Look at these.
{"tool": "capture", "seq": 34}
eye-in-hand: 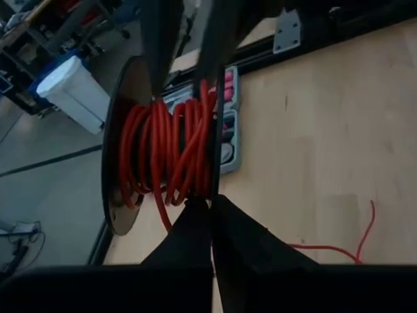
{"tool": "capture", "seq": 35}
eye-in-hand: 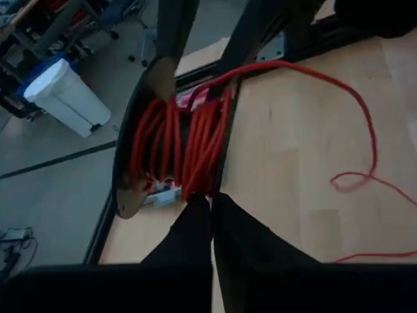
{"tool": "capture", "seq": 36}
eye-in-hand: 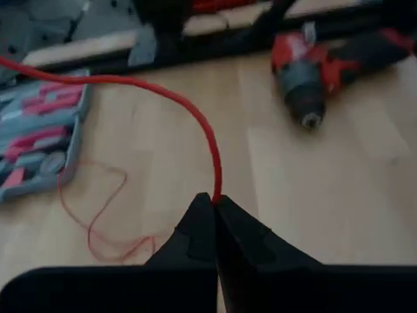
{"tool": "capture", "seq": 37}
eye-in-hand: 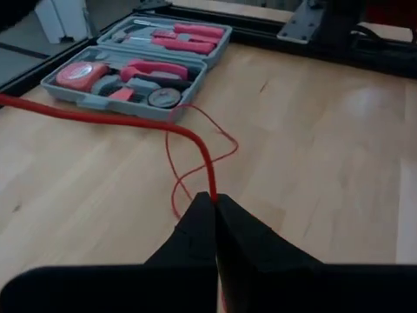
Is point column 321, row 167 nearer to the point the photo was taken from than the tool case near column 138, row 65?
yes
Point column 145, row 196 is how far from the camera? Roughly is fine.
approximately 1 ft
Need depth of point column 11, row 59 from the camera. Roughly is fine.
approximately 7 ft
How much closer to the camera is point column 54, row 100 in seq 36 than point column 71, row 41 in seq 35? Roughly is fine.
10 ft
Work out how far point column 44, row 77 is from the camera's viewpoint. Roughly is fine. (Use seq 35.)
approximately 8 ft
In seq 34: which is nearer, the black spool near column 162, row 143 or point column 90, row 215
the black spool near column 162, row 143
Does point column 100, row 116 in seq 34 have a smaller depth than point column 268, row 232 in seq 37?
no
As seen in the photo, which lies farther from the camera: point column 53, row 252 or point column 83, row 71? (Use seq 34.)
point column 83, row 71
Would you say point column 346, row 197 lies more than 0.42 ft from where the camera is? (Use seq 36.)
yes
